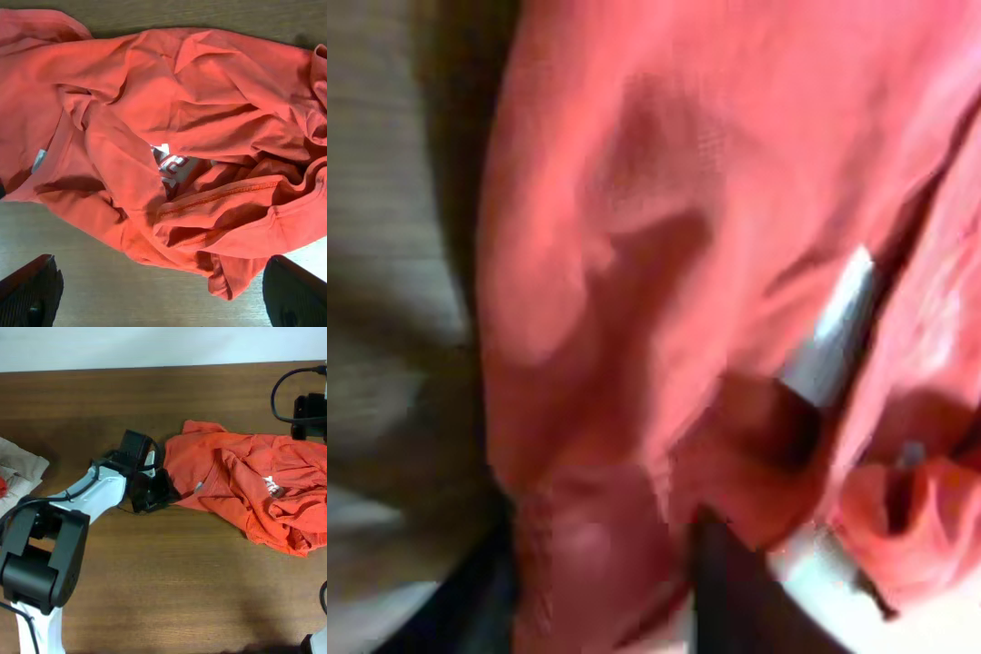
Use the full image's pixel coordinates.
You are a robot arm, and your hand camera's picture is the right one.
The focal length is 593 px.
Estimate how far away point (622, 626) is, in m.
0.089
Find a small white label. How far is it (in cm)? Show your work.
Pixel: (827, 328)
Opposite edges: (801, 397), (873, 282)
Apparent size = √((873 − 801)² + (397 − 282)²) = 136 px
Actual size ≈ 2.9 cm
Distance = focal length × actual size ÷ apparent size = 593 × 2.9 ÷ 136 = 12.6 cm
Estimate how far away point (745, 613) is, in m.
0.062
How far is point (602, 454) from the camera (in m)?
0.084
